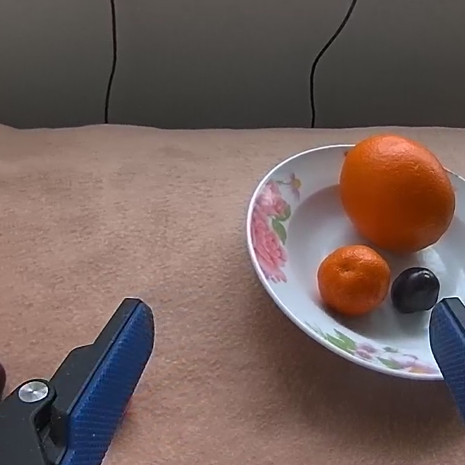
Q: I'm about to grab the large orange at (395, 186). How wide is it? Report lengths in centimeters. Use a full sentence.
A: The estimated width of the large orange at (395, 186) is 6.3 cm.
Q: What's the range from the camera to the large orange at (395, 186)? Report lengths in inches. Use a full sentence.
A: The large orange at (395, 186) sits 9.1 in from the camera.
